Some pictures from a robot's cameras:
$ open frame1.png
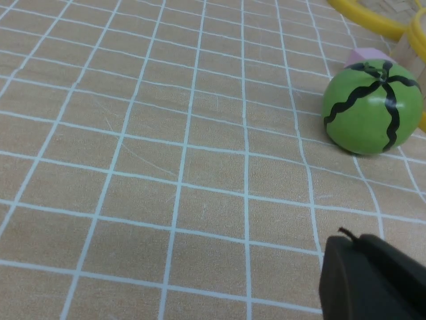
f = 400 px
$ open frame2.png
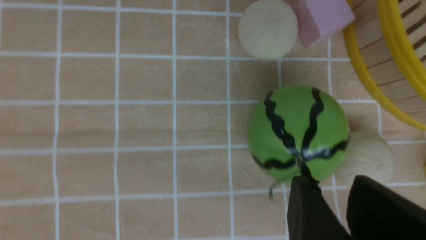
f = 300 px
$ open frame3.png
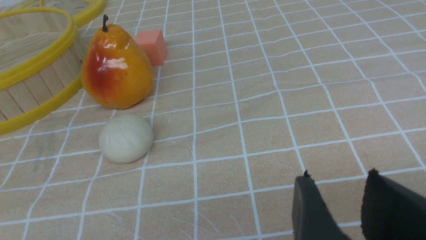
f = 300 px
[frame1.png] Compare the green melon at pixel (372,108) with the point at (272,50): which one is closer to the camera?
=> The green melon at pixel (372,108) sits closer.
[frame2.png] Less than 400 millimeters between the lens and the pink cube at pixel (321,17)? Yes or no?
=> Yes
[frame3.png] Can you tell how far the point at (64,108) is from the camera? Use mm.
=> That's 383 millimeters.
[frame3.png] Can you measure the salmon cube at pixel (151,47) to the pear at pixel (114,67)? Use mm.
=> Close to 97 millimeters.
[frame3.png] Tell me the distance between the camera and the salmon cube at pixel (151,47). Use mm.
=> 405 millimeters or so.
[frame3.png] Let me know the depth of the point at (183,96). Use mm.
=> It's roughly 365 millimeters from the lens.
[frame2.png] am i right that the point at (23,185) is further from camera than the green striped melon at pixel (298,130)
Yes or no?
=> Yes
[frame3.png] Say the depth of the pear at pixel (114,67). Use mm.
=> Depth: 320 millimeters.
